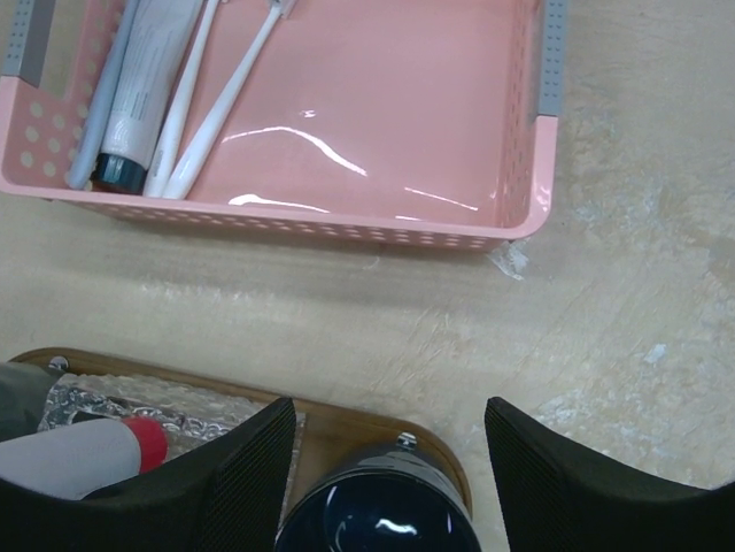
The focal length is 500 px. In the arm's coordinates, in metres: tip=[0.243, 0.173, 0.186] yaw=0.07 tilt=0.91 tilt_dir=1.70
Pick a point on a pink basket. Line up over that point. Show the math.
Pink basket: at (387, 144)
Spot straight below the gripper: (410, 385)
Error right in the image ≈ -0.014 m
Error up in the image ≈ 0.160 m
Image right, in the arm's axes = (cos(yaw), sin(yaw)) = (cos(0.07), sin(0.07)) = (0.998, 0.070)
Image up, in the arm's axes = (-sin(yaw), cos(yaw)) = (-0.070, 0.998)
Move = error right × image right + error up × image up = -0.014 × (0.998, 0.070) + 0.160 × (-0.070, 0.998) = (-0.025, 0.159) m
Goal = tip + move = (0.243, 0.173) + (-0.025, 0.159) = (0.218, 0.332) m
Length of the move = √((-0.025)² + 0.159²) = 0.161 m
Lined up already (within 0.02 m)? 0.161 ≥ 0.02, so no
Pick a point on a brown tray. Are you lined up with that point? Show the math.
Brown tray: at (343, 430)
Spot straight below the gripper: (410, 385)
Error right in the image ≈ -0.038 m
Error up in the image ≈ -0.025 m
Image right, in the arm's axes = (cos(yaw), sin(yaw)) = (cos(0.07), sin(0.07)) = (0.998, 0.070)
Image up, in the arm's axes = (-sin(yaw), cos(yaw)) = (-0.070, 0.998)
Move = error right × image right + error up × image up = -0.038 × (0.998, 0.070) + (-0.025) × (-0.070, 0.998) = (-0.036, -0.028) m
Goal = tip + move = (0.243, 0.173) + (-0.036, -0.028) = (0.207, 0.145) m
Length of the move = √((-0.036)² + (-0.028)²) = 0.046 m
Lined up (within 0.02 m)? 0.046 ≥ 0.02, so no
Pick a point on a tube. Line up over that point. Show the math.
Tube: at (164, 23)
Spot straight below the gripper: (410, 385)
Error right in the image ≈ -0.164 m
Error up in the image ≈ 0.242 m
Image right, in the arm's axes = (cos(yaw), sin(yaw)) = (cos(0.07), sin(0.07)) = (0.998, 0.070)
Image up, in the arm's axes = (-sin(yaw), cos(yaw)) = (-0.070, 0.998)
Move = error right × image right + error up × image up = -0.164 × (0.998, 0.070) + 0.242 × (-0.070, 0.998) = (-0.181, 0.230) m
Goal = tip + move = (0.243, 0.173) + (-0.181, 0.230) = (0.062, 0.403) m
Length of the move = √((-0.181)² + 0.230²) = 0.293 m
Lined up already (within 0.02 m)? 0.293 ≥ 0.02, so no
